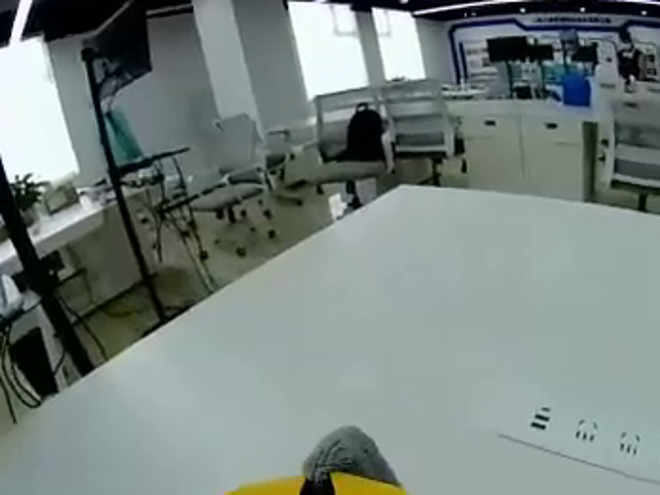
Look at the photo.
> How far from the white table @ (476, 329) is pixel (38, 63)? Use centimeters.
479.7 cm
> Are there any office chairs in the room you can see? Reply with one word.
Yes
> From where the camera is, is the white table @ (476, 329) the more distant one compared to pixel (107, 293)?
No
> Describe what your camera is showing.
A large white tabletop fills the foreground of a bright office, with swivel chairs, a screen on a black stand and cabinets behind it, and a grey and yellow object at the bottom edge.
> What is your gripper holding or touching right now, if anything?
I can't see my gripper clearly holding anything, though a grey, rounded object and something yellow show at the bottom edge of the view.
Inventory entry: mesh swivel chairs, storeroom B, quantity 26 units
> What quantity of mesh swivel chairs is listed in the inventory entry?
26 units
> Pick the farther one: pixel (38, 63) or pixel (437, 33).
Pixel (437, 33)
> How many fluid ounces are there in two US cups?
16 fluid ounces
